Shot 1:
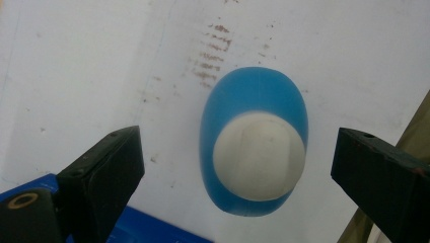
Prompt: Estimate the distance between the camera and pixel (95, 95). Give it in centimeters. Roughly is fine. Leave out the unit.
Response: 27

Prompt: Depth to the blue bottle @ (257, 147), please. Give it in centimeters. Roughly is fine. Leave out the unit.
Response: 7

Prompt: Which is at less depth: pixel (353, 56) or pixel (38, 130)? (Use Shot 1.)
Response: pixel (353, 56)

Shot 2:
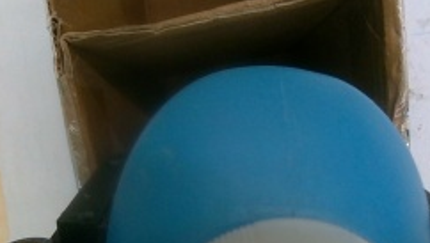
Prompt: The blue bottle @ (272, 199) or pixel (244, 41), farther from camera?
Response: pixel (244, 41)

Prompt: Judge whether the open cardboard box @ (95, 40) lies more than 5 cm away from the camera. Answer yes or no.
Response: yes

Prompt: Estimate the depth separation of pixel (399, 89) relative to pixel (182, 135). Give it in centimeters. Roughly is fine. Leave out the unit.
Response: 4

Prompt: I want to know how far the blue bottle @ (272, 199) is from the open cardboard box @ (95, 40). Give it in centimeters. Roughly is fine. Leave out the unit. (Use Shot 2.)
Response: 8

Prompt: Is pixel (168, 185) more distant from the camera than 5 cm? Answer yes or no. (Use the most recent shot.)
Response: yes

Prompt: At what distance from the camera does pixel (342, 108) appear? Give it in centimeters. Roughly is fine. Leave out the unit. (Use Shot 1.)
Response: 25

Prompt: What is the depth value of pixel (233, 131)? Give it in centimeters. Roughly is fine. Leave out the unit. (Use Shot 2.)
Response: 7

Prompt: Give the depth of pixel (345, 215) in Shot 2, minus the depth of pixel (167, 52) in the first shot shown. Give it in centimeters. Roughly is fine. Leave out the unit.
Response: -19

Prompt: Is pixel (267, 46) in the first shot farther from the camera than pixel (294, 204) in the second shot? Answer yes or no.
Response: yes

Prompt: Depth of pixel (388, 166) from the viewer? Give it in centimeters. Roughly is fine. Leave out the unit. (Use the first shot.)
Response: 7

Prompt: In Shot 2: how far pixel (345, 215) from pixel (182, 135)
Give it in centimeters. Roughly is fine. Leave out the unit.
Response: 3

